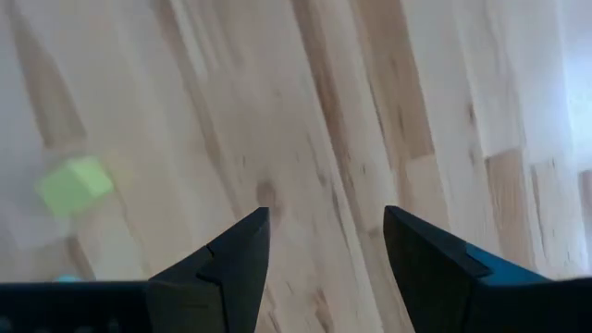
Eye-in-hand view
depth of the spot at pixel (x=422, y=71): 25.4cm
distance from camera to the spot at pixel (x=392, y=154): 26.2cm
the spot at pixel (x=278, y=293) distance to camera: 26.6cm
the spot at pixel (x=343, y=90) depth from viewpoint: 24.9cm
